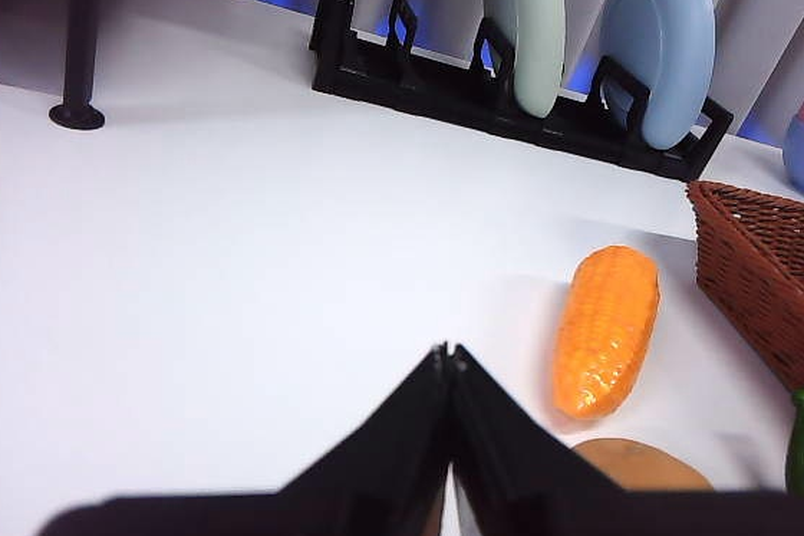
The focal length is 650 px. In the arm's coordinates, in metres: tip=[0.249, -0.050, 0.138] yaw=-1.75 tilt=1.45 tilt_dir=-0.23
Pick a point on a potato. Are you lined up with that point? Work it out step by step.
Potato: pixel (641, 467)
Going straight down, the gripper lands: below the image
Offset right in the image: about 0.087 m
Offset up in the image: about 0.048 m
Image right, in the arm's axes = (cos(yaw), sin(yaw)) = (cos(-1.75), sin(-1.75)) = (-0.178, -0.984)
Image up, in the arm's axes = (-sin(yaw), cos(yaw)) = (0.984, -0.178)
Move = offset right * image right + offset up * image up = 0.087 * (-0.178, -0.984) + 0.048 * (0.984, -0.178) = (0.032, -0.094) m
New position = tip + move = (0.249, -0.050) + (0.032, -0.094) = (0.281, -0.144) m
Length of the move = sqrt(0.032^2 + (-0.094)^2) = 0.099 m
Lined up (within 0.02 m)? 0.099 >= 0.02, so no
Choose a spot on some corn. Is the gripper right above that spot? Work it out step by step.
Corn: pixel (606, 328)
Going straight down, the gripper lands: below the image
Offset right in the image: about 0.103 m
Offset up in the image: about 0.146 m
Image right, in the arm's axes = (cos(yaw), sin(yaw)) = (cos(-1.75), sin(-1.75)) = (-0.178, -0.984)
Image up, in the arm's axes = (-sin(yaw), cos(yaw)) = (0.984, -0.178)
Move = offset right * image right + offset up * image up = 0.103 * (-0.178, -0.984) + 0.146 * (0.984, -0.178) = (0.125, -0.127) m
New position = tip + move = (0.249, -0.050) + (0.125, -0.127) = (0.374, -0.177) m
Length of the move = sqrt(0.125^2 + (-0.127)^2) = 0.178 m
Lined up (within 0.02 m)? 0.178 >= 0.02, so no
